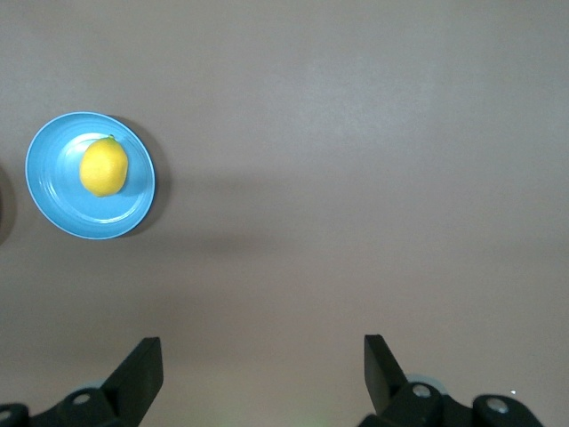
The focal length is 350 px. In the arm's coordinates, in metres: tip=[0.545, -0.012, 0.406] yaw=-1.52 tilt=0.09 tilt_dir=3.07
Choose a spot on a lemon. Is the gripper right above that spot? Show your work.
Lemon: at (104, 166)
Going straight down, the gripper lands at: (279, 201)
Gap right in the picture ≈ -0.248 m
Gap up in the picture ≈ 0.065 m
Picture right, in the arm's axes = (cos(yaw), sin(yaw)) = (cos(-1.52), sin(-1.52)) = (0.051, -0.999)
Picture up, in the arm's axes = (-sin(yaw), cos(yaw)) = (0.999, 0.051)
Move = gap right × picture right + gap up × picture up = -0.248 × (0.051, -0.999) + 0.065 × (0.999, 0.051) = (0.052, 0.251) m
New position = tip + move = (0.545, -0.012) + (0.052, 0.251) = (0.597, 0.239) m
Length of the move = √(0.052² + 0.251²) = 0.256 m
Lined up (within 0.02 m)? 0.256 ≥ 0.02, so no
